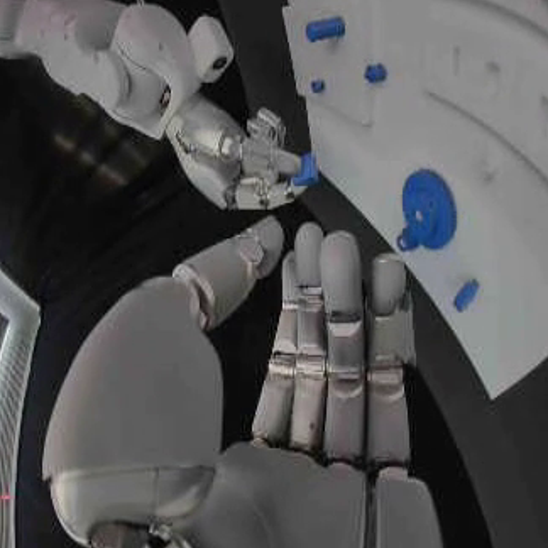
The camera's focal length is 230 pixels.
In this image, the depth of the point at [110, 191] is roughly 1009 mm.
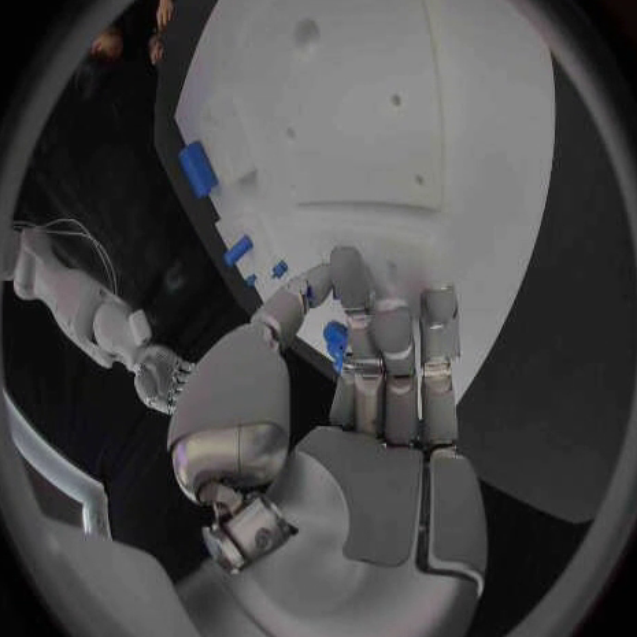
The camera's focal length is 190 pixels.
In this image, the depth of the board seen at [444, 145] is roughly 56 mm.
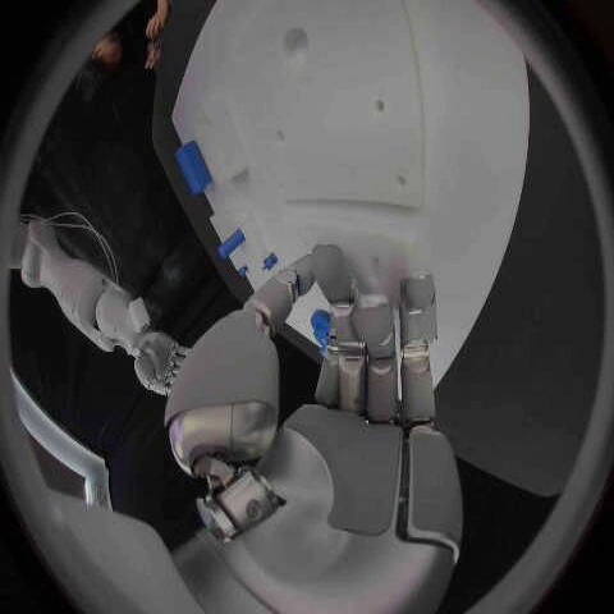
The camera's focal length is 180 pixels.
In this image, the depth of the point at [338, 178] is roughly 95 mm.
